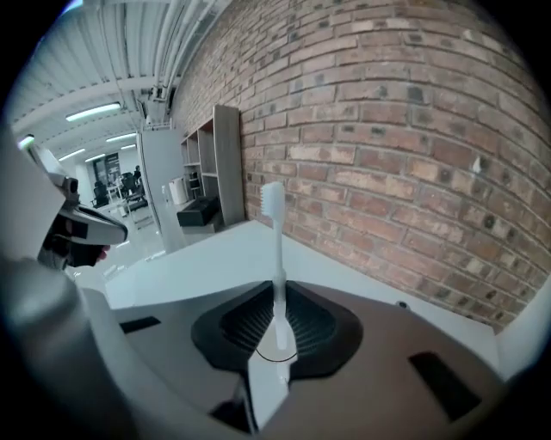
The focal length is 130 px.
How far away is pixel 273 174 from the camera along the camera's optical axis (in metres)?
0.508

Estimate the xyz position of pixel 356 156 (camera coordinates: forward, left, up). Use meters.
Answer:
(0.288, -0.199, 0.160)

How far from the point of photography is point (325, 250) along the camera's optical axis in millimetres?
446

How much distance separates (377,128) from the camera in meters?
0.228

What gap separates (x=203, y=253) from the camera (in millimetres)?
456

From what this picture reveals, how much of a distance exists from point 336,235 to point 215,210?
0.650 m

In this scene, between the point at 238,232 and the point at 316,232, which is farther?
the point at 238,232

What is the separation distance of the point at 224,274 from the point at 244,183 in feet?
1.542

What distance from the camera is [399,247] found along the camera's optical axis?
27.1 cm

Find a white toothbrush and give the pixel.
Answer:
(275, 232)

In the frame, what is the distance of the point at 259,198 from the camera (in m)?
0.619

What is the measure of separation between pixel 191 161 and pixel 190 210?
0.562m

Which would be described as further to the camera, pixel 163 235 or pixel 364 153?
pixel 163 235

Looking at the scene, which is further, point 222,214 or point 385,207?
point 222,214

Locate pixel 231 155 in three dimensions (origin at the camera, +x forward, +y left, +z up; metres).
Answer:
(0.567, 0.231, 0.301)

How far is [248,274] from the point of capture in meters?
0.381

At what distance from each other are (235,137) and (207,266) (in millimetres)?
576

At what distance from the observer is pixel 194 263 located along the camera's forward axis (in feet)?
1.328
